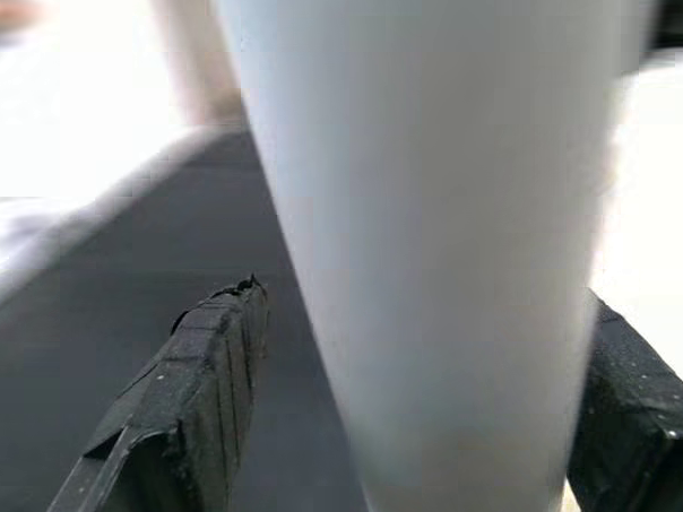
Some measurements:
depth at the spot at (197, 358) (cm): 7.0
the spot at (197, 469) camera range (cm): 6.3
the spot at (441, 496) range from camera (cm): 6.8
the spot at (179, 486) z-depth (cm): 6.2
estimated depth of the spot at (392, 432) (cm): 6.4
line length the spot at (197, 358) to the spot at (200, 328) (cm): 0.9
